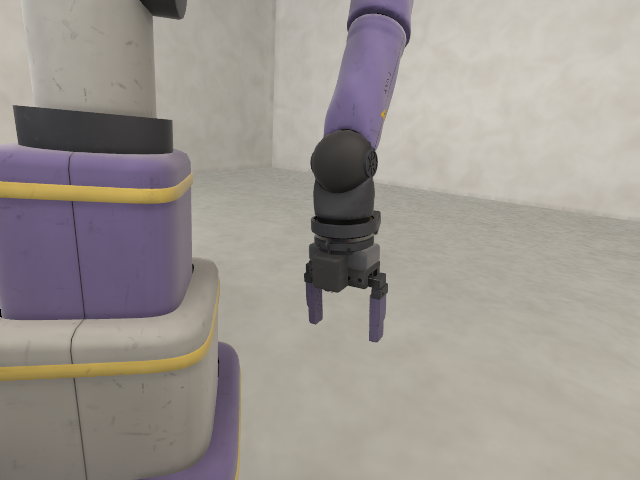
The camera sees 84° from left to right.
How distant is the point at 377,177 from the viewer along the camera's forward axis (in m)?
5.963

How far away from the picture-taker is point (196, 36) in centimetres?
517.2

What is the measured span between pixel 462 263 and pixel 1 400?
250.6 centimetres

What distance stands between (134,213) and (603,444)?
1388mm

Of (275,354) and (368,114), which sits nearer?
(368,114)

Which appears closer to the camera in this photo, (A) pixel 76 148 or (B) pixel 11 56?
(A) pixel 76 148

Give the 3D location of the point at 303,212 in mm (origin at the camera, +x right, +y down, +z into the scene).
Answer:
(-166, -277, 3598)

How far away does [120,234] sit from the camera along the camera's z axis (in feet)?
0.942

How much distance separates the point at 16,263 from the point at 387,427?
3.410 feet

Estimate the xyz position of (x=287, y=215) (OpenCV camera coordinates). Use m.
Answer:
(-0.313, -0.236, 3.436)

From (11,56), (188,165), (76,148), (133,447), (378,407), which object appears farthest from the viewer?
(11,56)

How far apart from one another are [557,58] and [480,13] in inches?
44.90

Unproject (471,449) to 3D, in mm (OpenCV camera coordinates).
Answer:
(424, 587, 1000)

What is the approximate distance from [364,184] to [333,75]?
20.575 feet

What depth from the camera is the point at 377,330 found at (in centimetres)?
38.2

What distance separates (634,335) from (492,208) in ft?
9.860

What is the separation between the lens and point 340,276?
35.4cm

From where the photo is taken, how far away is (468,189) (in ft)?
17.132

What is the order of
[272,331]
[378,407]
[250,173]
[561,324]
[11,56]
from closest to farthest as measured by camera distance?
[378,407]
[272,331]
[561,324]
[11,56]
[250,173]

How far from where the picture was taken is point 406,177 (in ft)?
18.673

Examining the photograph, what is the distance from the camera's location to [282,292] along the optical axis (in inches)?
73.10

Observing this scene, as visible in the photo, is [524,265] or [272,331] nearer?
[272,331]

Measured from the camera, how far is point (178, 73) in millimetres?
5065
